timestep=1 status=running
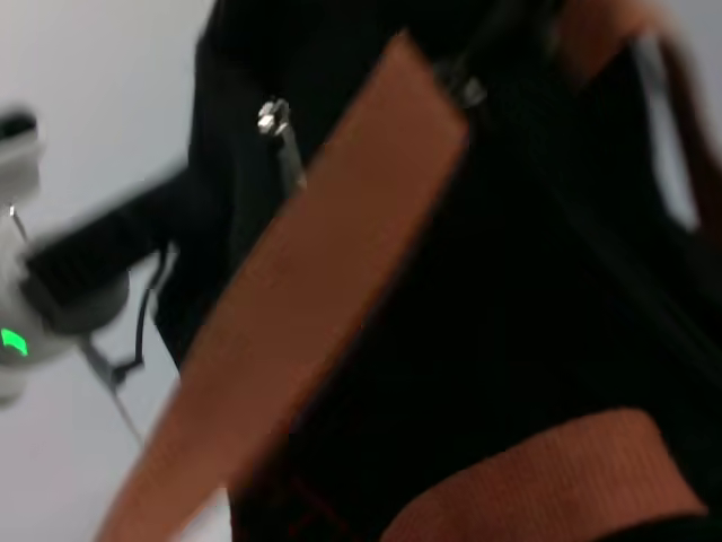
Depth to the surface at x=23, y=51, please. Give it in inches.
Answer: 27.0
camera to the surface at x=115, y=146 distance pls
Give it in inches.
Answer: 28.3
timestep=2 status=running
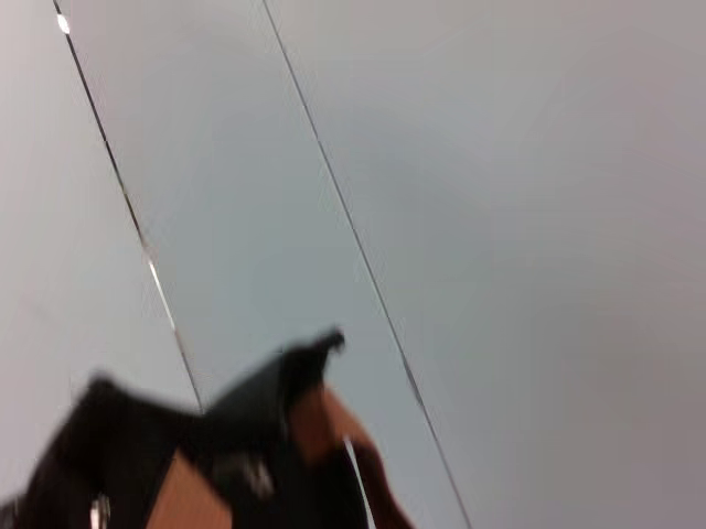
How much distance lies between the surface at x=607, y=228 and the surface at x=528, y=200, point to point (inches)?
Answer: 2.8
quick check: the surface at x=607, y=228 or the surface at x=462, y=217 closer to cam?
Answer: surface at x=607, y=228
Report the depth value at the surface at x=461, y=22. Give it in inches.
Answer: 23.1
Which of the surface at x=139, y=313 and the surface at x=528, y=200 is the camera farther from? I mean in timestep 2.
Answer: surface at x=139, y=313
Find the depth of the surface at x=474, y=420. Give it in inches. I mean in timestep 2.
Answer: 24.9
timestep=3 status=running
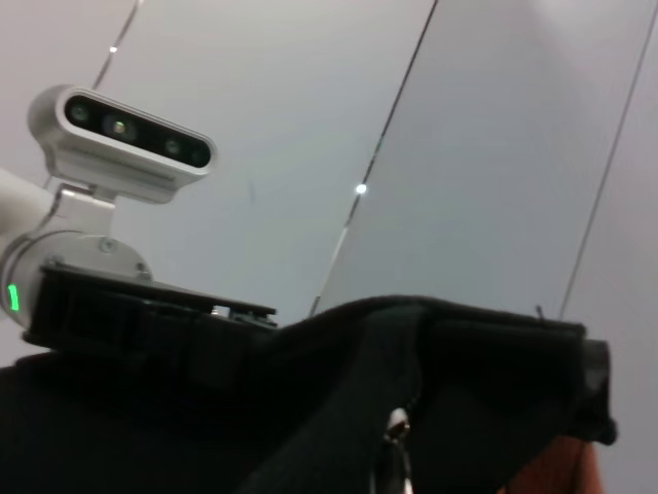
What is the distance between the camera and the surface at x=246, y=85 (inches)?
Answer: 32.6
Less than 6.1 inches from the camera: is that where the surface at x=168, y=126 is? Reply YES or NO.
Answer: NO
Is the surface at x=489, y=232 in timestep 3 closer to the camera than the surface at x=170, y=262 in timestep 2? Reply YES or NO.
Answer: YES
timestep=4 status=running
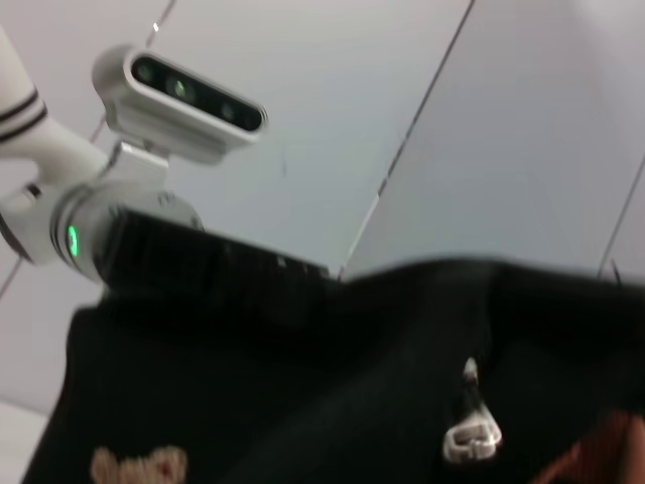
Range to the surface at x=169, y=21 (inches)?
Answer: 29.6
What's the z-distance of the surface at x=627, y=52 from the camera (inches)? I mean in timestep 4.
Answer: 29.1
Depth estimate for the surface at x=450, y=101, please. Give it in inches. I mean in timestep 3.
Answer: 34.9
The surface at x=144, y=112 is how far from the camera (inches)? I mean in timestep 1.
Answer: 28.9
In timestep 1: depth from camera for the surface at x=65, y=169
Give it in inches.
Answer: 27.5
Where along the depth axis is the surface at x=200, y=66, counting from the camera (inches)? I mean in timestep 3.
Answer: 31.3
